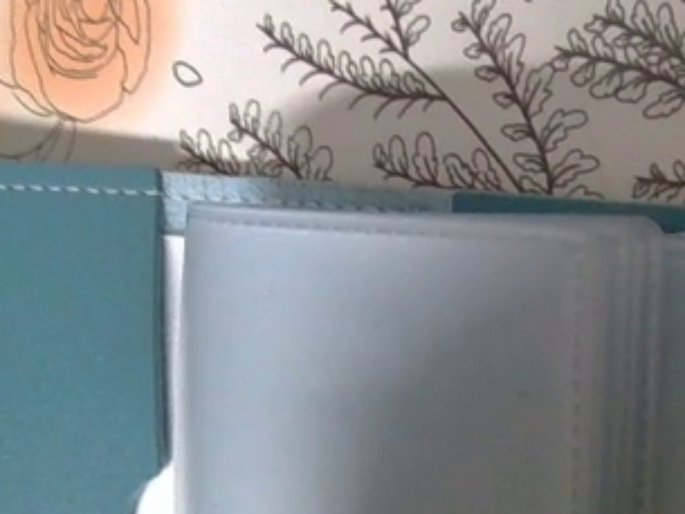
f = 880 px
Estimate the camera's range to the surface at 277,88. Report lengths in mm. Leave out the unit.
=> 113
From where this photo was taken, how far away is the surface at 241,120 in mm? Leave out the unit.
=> 116
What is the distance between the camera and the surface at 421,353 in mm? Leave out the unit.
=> 89
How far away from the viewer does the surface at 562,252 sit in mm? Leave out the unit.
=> 83
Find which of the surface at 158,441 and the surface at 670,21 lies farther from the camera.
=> surface at 158,441
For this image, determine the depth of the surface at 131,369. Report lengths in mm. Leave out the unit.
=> 121
